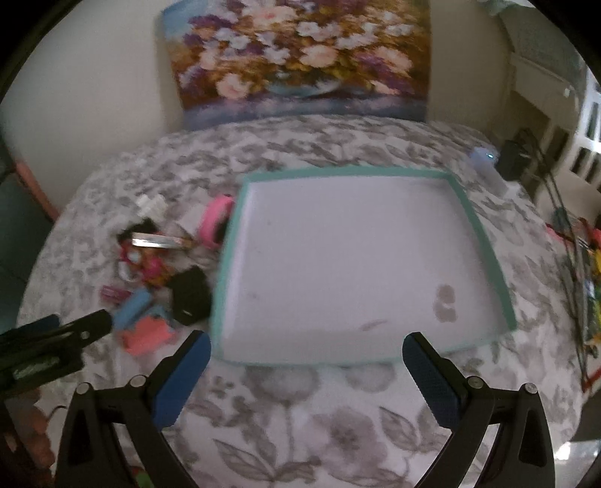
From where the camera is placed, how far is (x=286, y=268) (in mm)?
240

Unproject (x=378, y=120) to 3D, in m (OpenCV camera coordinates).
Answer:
(0.158, -0.310, 0.409)

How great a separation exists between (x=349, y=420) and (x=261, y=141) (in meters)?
0.448

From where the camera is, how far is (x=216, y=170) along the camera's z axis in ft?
1.166

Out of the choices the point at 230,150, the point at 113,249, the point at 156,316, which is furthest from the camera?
the point at 230,150

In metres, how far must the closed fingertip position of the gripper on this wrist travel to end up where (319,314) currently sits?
0.085

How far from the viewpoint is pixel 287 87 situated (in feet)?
1.284

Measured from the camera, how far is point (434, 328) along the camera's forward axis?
0.191 m

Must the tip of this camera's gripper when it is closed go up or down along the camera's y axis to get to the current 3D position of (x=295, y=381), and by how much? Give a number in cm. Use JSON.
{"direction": "down", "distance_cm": 6.5}

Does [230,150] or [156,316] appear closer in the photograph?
[156,316]

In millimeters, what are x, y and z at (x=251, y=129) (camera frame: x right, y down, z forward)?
(-115, -289, 426)

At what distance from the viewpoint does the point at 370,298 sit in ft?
0.705

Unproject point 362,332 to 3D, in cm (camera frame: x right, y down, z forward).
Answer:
(5.2, 6.2, 19.9)

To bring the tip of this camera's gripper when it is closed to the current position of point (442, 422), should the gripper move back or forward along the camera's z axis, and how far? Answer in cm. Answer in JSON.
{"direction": "back", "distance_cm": 7.0}

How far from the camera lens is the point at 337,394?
0.175m

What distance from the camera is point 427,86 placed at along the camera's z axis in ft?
1.098

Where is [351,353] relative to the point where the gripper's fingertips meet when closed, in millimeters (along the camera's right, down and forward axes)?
(40, 42, 62)

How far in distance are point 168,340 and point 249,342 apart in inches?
3.82

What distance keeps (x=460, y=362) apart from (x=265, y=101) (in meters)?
0.577

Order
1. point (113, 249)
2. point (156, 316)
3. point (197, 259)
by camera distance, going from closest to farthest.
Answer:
point (156, 316)
point (197, 259)
point (113, 249)

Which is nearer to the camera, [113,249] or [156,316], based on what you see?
[156,316]

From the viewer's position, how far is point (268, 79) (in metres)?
0.377

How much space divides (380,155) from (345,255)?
20.9 centimetres

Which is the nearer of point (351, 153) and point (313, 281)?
point (313, 281)

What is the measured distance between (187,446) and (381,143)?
50.9 cm

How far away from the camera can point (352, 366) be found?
0.187 meters

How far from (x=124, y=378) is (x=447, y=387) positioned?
30.4 centimetres
